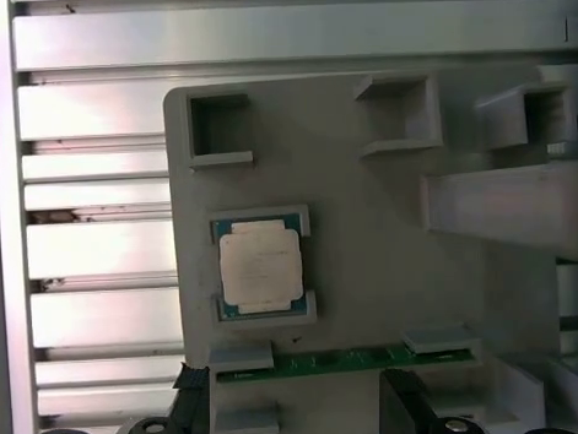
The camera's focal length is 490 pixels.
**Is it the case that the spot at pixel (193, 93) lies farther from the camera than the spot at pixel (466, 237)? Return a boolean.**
False

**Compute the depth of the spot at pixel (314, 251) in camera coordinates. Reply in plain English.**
The spot at pixel (314, 251) is at a depth of 27.7 cm.

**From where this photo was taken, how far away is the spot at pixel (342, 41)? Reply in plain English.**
Along the camera's viewing axis, the spot at pixel (342, 41) is 27.9 cm out.

